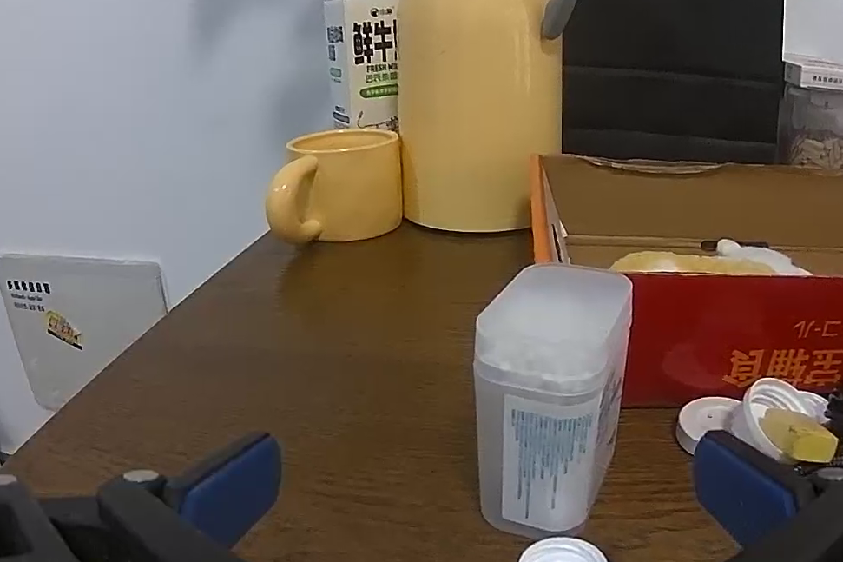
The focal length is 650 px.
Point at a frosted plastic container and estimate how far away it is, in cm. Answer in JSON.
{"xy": [552, 337], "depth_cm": 19.8}
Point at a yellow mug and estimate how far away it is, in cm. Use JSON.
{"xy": [335, 188], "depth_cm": 49.8}
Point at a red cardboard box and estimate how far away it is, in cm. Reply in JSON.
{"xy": [711, 333], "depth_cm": 27.4}
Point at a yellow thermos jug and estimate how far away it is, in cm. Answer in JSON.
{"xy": [480, 15], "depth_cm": 46.3}
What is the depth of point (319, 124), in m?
0.783
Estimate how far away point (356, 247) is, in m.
0.504
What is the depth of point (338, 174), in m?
0.493
